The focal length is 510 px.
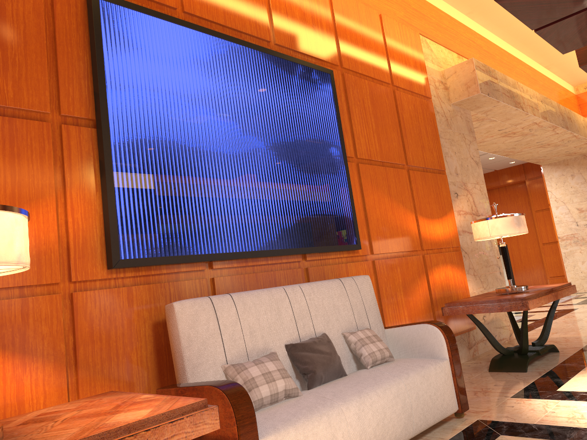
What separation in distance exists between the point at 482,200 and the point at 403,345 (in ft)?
10.4

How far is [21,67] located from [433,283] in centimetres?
367

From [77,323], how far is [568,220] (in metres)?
10.7

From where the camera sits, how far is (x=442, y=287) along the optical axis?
15.5 ft

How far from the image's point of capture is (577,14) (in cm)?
528

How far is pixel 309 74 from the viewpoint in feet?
12.6

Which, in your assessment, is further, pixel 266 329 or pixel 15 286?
pixel 266 329

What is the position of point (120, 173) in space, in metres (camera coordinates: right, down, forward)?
(-0.86, -0.13, 2.54)

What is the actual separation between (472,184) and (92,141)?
14.8ft

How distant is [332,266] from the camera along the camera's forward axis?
3646 mm

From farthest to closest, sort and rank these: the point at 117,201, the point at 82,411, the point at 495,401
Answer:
1. the point at 495,401
2. the point at 117,201
3. the point at 82,411

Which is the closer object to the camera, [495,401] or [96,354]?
[96,354]

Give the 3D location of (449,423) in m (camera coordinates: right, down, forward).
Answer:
(0.93, 1.34, 3.03)

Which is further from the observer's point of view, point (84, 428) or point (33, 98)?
point (33, 98)

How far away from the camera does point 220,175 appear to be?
301cm

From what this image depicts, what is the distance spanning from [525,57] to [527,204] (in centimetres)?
532

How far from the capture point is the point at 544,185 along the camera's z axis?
12.2 meters

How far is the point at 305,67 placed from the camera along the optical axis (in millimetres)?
3843

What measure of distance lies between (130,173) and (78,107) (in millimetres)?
403

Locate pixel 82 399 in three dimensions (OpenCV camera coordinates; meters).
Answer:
(-0.84, 0.80, 2.03)

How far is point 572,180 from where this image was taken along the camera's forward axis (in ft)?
34.7

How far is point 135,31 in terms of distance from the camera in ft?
9.14

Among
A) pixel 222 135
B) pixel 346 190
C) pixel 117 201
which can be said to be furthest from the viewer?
pixel 346 190
